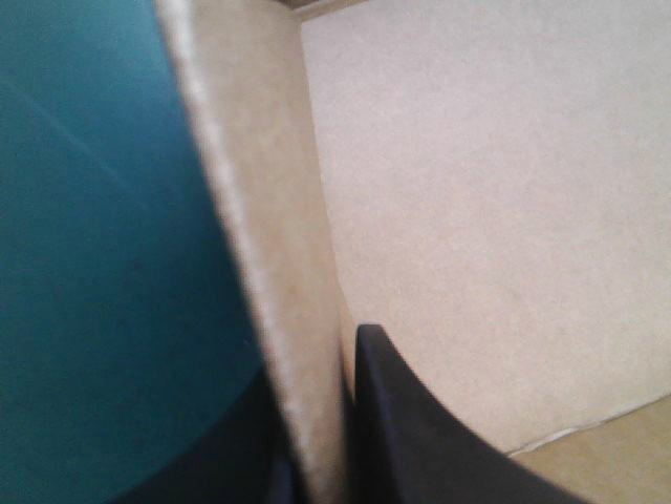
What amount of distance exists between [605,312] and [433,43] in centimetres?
12.5

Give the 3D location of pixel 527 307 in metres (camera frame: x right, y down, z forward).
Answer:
(0.076, 0.031, 0.201)

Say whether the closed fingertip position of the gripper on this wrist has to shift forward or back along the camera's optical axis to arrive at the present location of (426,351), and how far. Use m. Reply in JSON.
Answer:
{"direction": "forward", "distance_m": 0.076}

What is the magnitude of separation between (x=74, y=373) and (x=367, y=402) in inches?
4.77

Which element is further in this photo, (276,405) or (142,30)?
(142,30)

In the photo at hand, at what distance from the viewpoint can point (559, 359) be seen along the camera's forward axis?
0.208 metres

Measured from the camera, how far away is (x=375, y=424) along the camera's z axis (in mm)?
82

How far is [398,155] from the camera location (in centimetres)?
18.2

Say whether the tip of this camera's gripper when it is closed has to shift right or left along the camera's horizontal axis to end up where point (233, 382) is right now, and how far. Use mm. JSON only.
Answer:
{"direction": "left", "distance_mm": 36}

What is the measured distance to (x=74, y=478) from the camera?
0.585 ft

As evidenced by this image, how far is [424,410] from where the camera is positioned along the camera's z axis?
0.265 ft

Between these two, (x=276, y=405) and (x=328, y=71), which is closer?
(x=276, y=405)

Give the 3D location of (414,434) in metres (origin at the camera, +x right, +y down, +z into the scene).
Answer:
(0.012, 0.030, 0.074)

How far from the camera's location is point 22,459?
0.175 meters

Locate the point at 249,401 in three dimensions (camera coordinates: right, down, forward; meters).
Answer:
(-0.013, 0.028, 0.084)

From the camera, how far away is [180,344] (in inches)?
6.86

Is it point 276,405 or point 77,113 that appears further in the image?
point 77,113

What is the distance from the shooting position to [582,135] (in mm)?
190

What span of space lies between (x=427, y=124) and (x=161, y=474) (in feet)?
0.474

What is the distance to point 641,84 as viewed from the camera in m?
0.189

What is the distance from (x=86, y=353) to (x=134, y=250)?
0.038m

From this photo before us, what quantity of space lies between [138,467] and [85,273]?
0.232 ft

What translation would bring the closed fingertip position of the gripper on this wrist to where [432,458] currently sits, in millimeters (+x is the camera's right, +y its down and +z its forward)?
(11, -2, -53)

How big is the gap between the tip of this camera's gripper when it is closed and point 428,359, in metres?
0.086

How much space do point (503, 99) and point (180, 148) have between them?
0.366 feet
